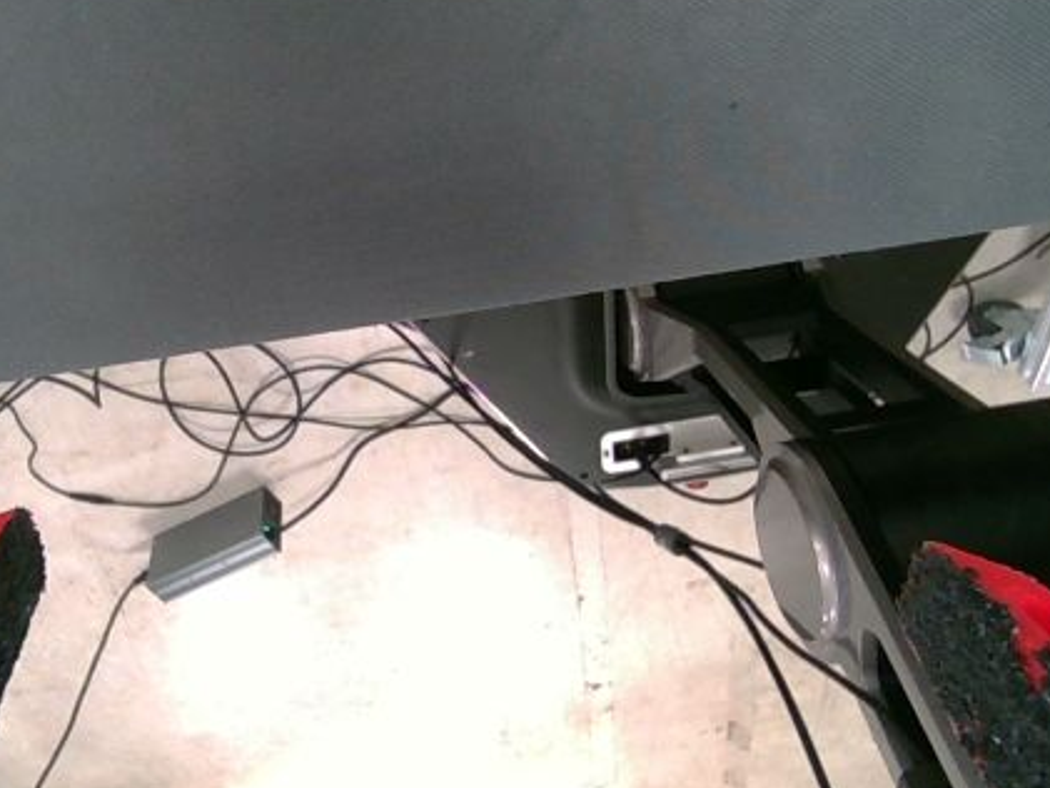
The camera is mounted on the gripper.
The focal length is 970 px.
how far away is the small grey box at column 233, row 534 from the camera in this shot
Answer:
139.3 cm
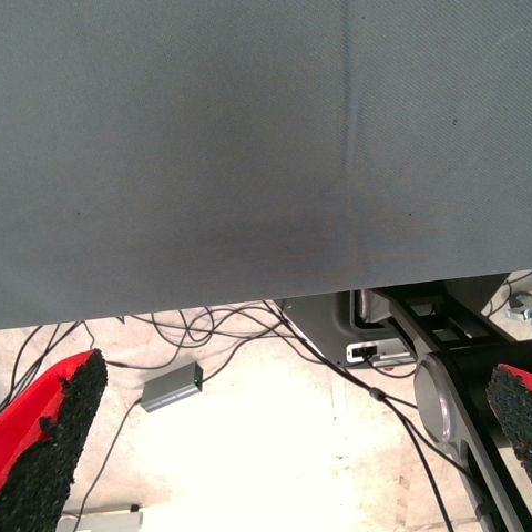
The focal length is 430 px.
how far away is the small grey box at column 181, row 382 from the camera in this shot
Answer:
137.9 cm
